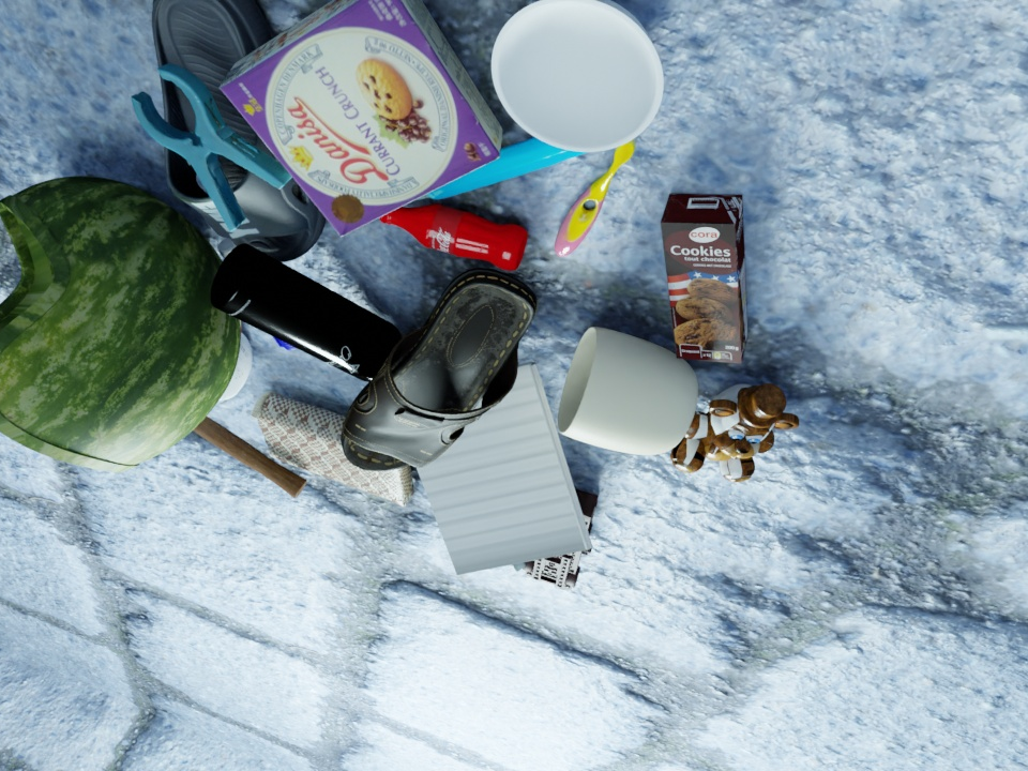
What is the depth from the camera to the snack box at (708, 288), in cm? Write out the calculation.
Edges: (702, 194), (704, 360)
True span across the view ≈ 12.5 cm
Apparent span = √((704 − 702)² + (360 − 194)²) = 166 px
Focal length ≈ 980 px
Depth = focal length × true span / apparent span = 980 × 12.5 / 166 = 73.8 cm
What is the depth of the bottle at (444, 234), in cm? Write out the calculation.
Edges: (382, 216), (523, 253)
True span across the view ≈ 11.7 cm
Apparent span = √((523 − 382)² + (253 − 216)²) = 146 px
Depth = focal length × true span / apparent span = 980 × 11.7 / 146 = 78.5 cm
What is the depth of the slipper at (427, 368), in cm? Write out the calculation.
Edges: (525, 284), (360, 468)
True span across the view ≈ 21.5 cm
Apparent span = √((525 − 360)² + (468 − 284)²) = 247 px
Depth = focal length × true span / apparent span = 980 × 21.5 / 247 = 85.3 cm
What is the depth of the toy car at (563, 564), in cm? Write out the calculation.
Edges: (580, 490), (550, 582)
True span across the view ≈ 10.5 cm
Apparent span = √((580 − 550)² + (582 − 490)²) = 97 px
Depth = focal length × true span / apparent span = 980 × 10.5 / 97 = 106.1 cm
